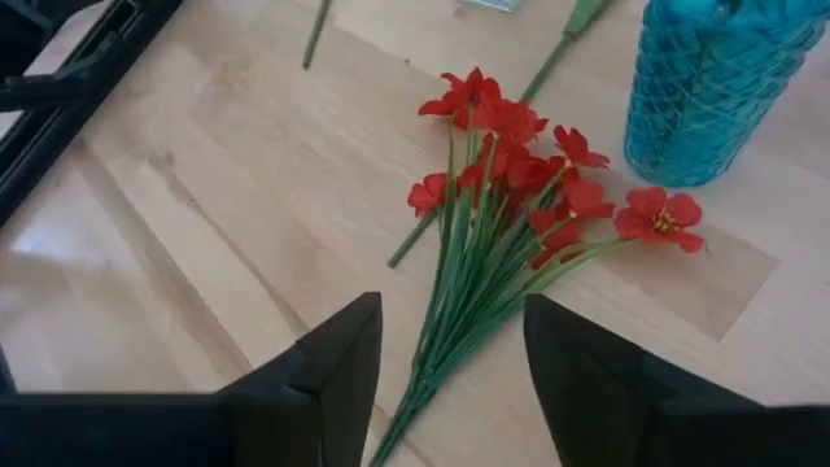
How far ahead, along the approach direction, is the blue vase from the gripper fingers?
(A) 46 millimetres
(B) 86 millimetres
A
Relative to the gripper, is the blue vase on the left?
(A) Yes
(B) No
B
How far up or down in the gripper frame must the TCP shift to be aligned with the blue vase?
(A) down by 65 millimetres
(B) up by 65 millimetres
B
